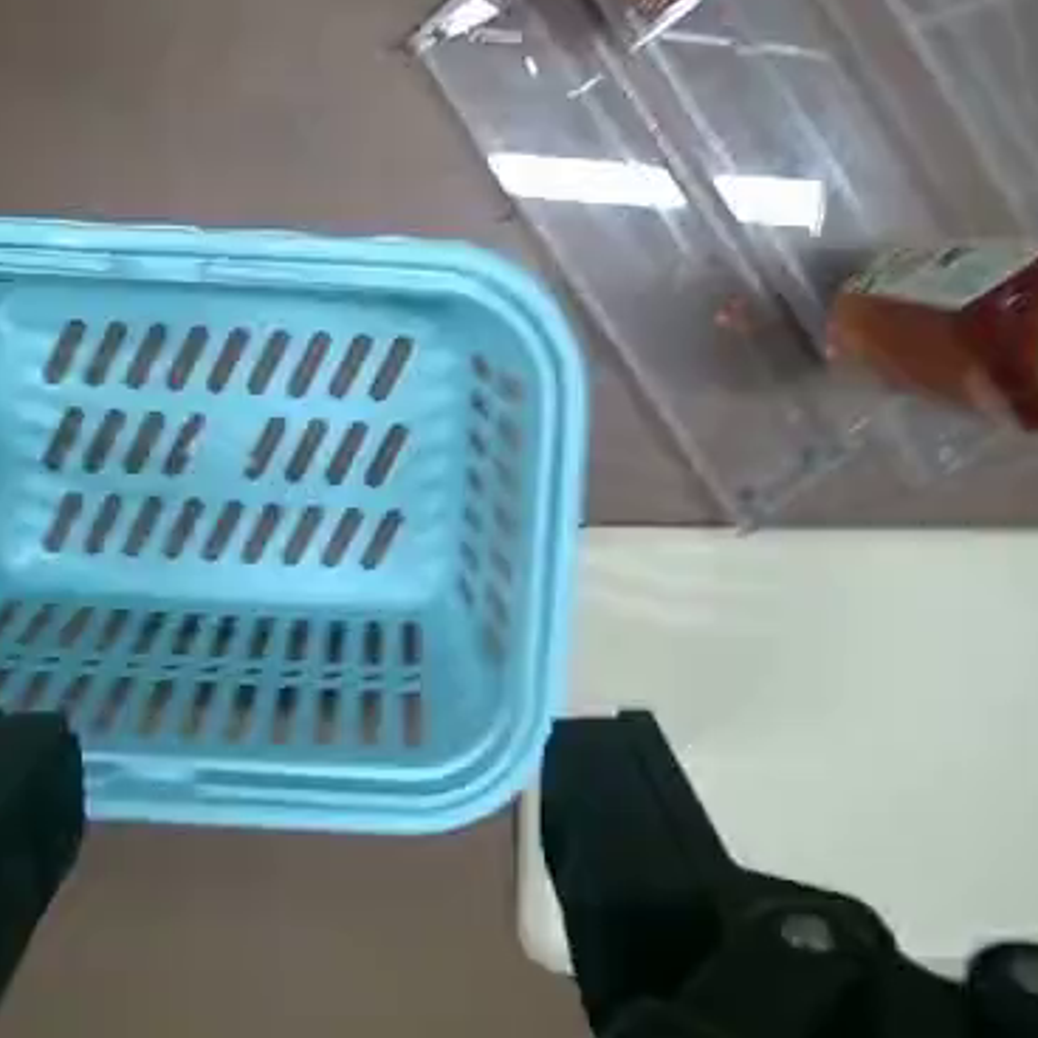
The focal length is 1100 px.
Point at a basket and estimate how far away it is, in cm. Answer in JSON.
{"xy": [227, 497], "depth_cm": 59.4}
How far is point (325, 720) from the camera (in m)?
0.486
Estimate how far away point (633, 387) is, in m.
0.586
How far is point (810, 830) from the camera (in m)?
0.619
